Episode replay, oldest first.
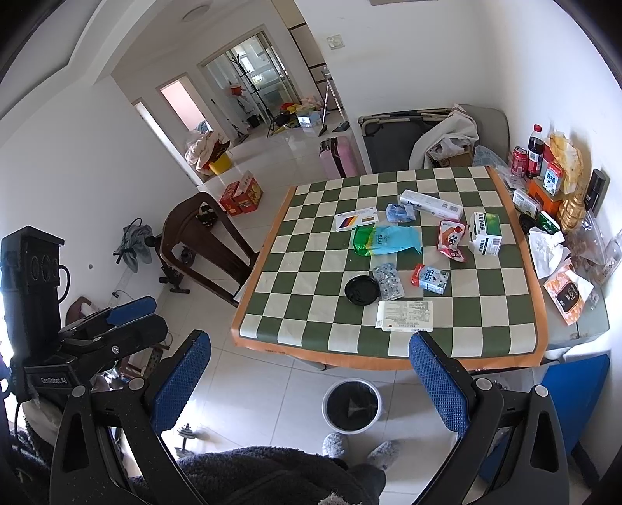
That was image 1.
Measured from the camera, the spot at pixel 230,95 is 425.9 centimetres away.
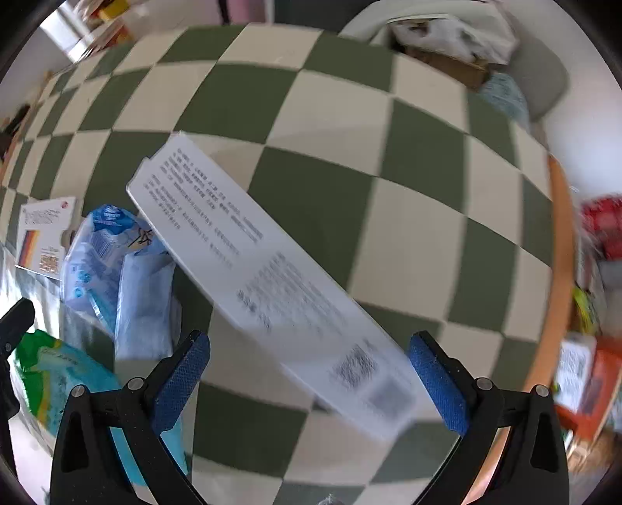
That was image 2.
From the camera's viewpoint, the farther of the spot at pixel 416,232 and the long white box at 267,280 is the spot at pixel 416,232.
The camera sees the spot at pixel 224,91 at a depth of 14.3 centimetres.
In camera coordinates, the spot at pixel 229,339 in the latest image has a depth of 14.0 centimetres.
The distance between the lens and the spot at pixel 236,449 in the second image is 13.9 centimetres.
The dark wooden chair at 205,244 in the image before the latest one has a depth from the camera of 112.4 centimetres.
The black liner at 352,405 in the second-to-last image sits 101.3 centimetres from the camera.
